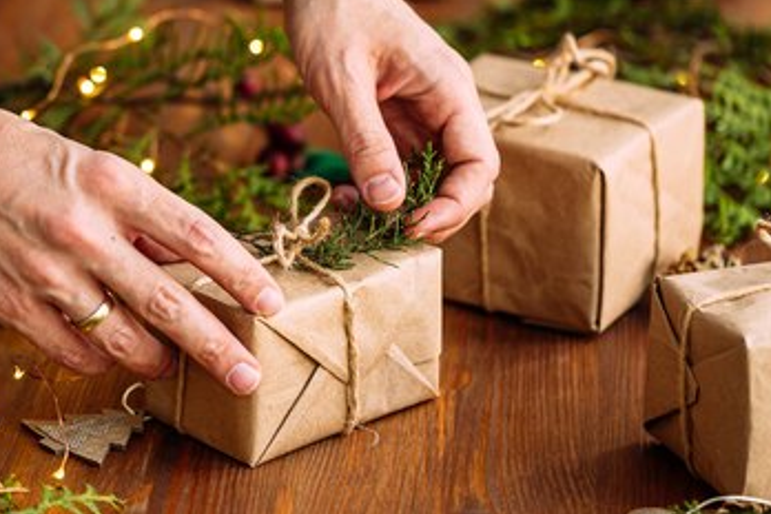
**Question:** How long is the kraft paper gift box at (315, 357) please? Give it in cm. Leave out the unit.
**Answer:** 13.5

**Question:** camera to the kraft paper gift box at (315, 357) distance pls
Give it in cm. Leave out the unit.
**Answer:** 129.2

